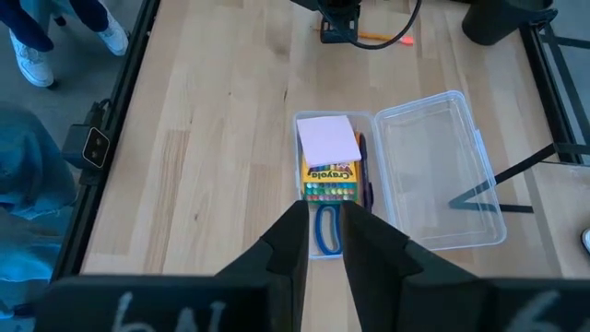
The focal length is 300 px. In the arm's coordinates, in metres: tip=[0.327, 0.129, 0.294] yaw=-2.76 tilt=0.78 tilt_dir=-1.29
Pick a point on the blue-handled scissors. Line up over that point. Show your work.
Blue-handled scissors: at (326, 229)
Going straight down, the gripper lands at: (280, 273)
Offset right in the picture ≈ 0.064 m
Offset up in the picture ≈ 0.060 m
Picture right, in the arm's axes = (cos(yaw), sin(yaw)) = (cos(-2.76), sin(-2.76)) = (-0.928, -0.372)
Picture up, in the arm's axes = (-sin(yaw), cos(yaw)) = (0.372, -0.928)
Move = offset right × picture right + offset up × picture up = 0.064 × (-0.928, -0.372) + 0.060 × (0.372, -0.928) = (-0.037, -0.079) m
Target = tip + move = (0.327, 0.129) + (-0.037, -0.079) = (0.290, 0.050) m
Length of the move = √((-0.037)² + (-0.079)²) = 0.087 m
Lined up before moving (within 0.02 m)? 0.087 ≥ 0.02, so no
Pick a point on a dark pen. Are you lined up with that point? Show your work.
Dark pen: at (363, 166)
Going straight down, the gripper lands at: (280, 273)
Offset right in the picture ≈ 0.124 m
Offset up in the picture ≈ 0.156 m
Picture right, in the arm's axes = (cos(yaw), sin(yaw)) = (cos(-2.76), sin(-2.76)) = (-0.928, -0.372)
Picture up, in the arm's axes = (-sin(yaw), cos(yaw)) = (0.372, -0.928)
Move = offset right × picture right + offset up × picture up = 0.124 × (-0.928, -0.372) + 0.156 × (0.372, -0.928) = (-0.057, -0.191) m
Target = tip + move = (0.327, 0.129) + (-0.057, -0.191) = (0.270, -0.062) m
Length of the move = √((-0.057)² + (-0.191)²) = 0.199 m
Lined up (within 0.02 m)? 0.199 ≥ 0.02, so no
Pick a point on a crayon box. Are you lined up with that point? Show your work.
Crayon box: at (329, 180)
Going straight down, the gripper lands at: (280, 273)
Offset right in the picture ≈ 0.060 m
Offset up in the picture ≈ 0.116 m
Picture right, in the arm's axes = (cos(yaw), sin(yaw)) = (cos(-2.76), sin(-2.76)) = (-0.928, -0.372)
Picture up, in the arm's axes = (-sin(yaw), cos(yaw)) = (0.372, -0.928)
Move = offset right × picture right + offset up × picture up = 0.060 × (-0.928, -0.372) + 0.116 × (0.372, -0.928) = (-0.013, -0.130) m
Target = tip + move = (0.327, 0.129) + (-0.013, -0.130) = (0.314, -0.001) m
Length of the move = √((-0.013)² + (-0.130)²) = 0.131 m
Lined up (within 0.02 m)? 0.131 ≥ 0.02, so no
